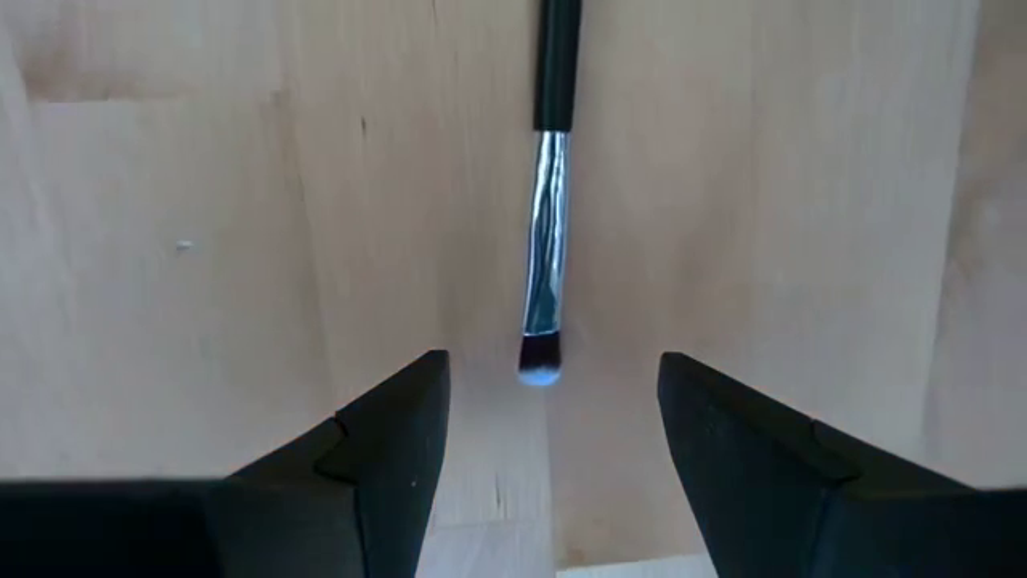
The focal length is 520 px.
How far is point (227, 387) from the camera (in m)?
0.11
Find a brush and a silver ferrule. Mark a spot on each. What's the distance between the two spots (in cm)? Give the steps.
Brush: pixel (539, 243), depth ≈ 10.8 cm
Silver ferrule: pixel (551, 203), depth ≈ 10.6 cm
Offset in the image plane ≈ 0.8 cm
Depth offset = 10.8 - 10.6 = 0.2 cm
Straight-line distance = √(offset in the image plane² + depth offset²) = √(0.8² + 0.2²) = 0.8 cm
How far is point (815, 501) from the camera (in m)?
0.06
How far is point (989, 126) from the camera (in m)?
0.11
